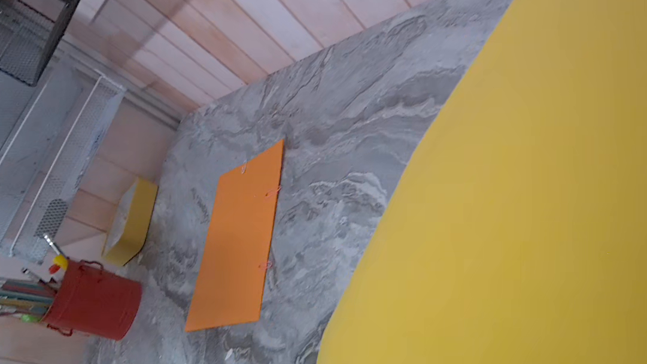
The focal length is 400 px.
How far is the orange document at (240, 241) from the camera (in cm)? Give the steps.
Real span ~ 21.5 cm
Opposite edges: (221, 325), (260, 154)
Apparent span = sqrt((260 - 221)**2 + (325 - 154)**2) = 175 px
Distance = focal length * real span / apparent span = 400 * 21.5 / 175 = 49.1 cm
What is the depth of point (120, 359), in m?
0.625
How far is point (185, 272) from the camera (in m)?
0.583
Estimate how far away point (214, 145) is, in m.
0.701
